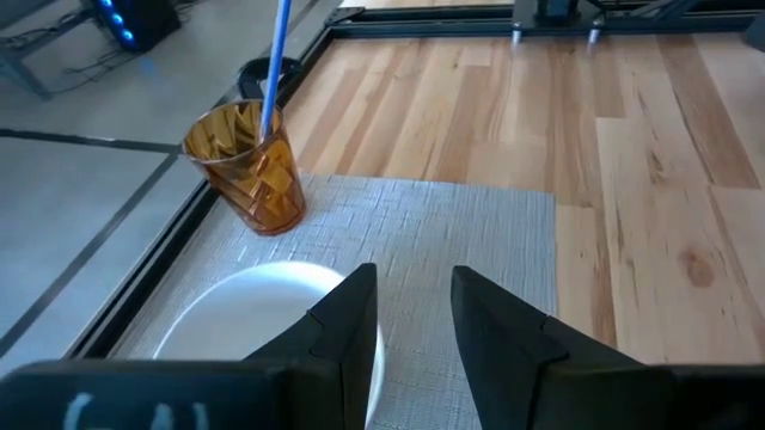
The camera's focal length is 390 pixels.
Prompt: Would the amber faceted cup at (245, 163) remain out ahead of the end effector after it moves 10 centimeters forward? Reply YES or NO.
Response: YES.

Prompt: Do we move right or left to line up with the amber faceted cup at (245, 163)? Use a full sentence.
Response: The side of the gripper that the amber faceted cup at (245, 163) is on is the left.

